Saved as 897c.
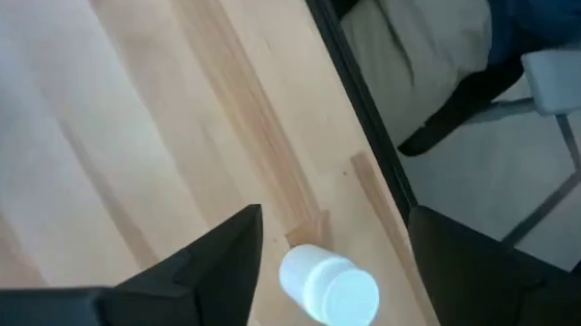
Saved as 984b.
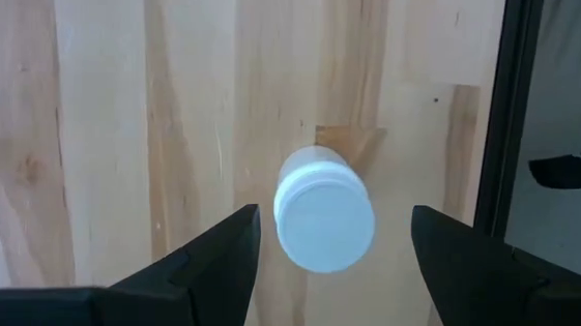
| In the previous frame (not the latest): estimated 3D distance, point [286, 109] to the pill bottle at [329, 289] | 130 millimetres |
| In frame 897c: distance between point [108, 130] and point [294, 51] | 138 millimetres |
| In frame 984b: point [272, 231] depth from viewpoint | 193 millimetres |
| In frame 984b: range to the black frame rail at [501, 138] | 184 millimetres |
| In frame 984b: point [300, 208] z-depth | 118 millimetres |
